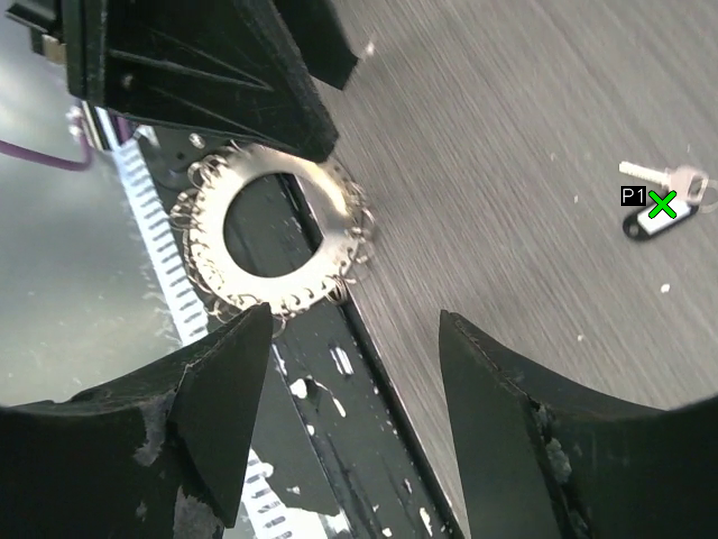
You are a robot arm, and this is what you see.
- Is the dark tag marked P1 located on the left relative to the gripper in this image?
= No.
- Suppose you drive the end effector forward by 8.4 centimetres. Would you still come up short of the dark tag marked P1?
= Yes.
